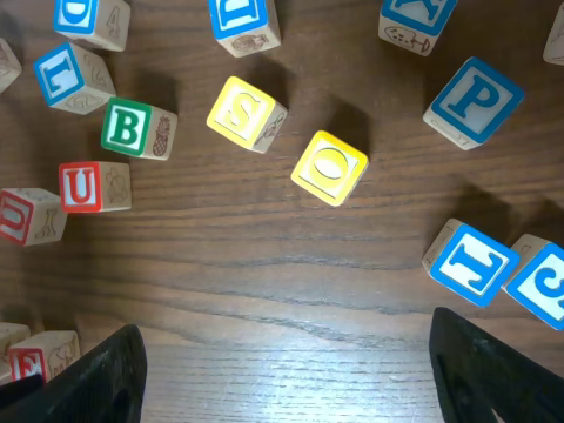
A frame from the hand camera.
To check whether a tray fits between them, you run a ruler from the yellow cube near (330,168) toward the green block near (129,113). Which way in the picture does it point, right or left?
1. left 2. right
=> 1.
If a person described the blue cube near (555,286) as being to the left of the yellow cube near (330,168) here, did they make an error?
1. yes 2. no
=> 1.
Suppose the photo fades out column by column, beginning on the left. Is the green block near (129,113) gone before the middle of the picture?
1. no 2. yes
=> 2.
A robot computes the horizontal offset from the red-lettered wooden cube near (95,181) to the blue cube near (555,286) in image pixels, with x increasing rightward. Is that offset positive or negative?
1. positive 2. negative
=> 1.
